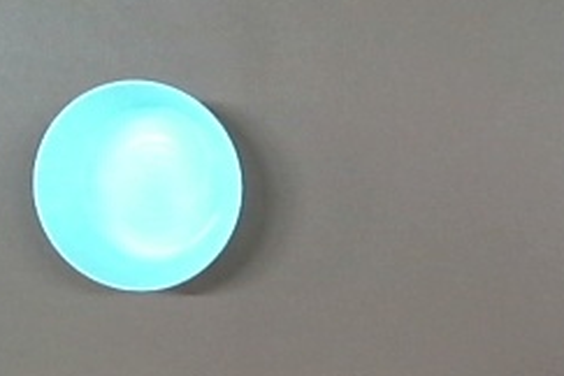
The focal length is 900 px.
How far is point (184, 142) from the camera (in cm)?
54.6
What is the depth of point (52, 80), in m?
0.546
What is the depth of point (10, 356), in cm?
56.8
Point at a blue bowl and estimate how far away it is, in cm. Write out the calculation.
Location: (138, 182)
Edge pixels: (136, 80), (136, 291)
Apparent span = 291 - 80 = 211 px
Actual span ~ 12.2 cm
Distance from the camera = focal length * actual span / apparent span = 900 * 12.2 / 211 = 52.0 cm
